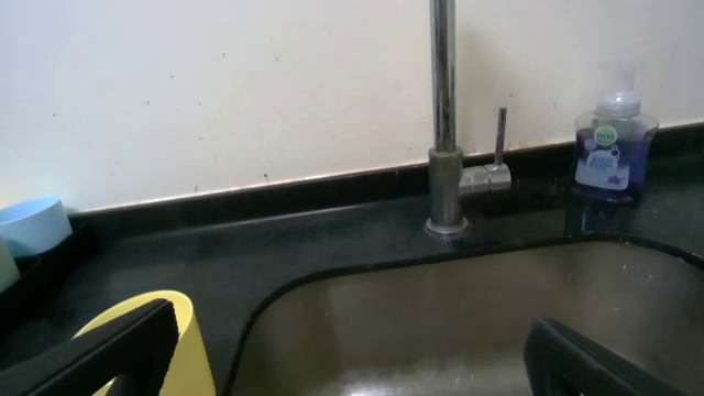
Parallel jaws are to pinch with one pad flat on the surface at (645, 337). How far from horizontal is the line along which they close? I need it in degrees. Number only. 19
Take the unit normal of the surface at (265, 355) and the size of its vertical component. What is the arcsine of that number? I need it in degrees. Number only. 10
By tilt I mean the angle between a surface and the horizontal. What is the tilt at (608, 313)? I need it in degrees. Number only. 73
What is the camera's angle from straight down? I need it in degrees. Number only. 63
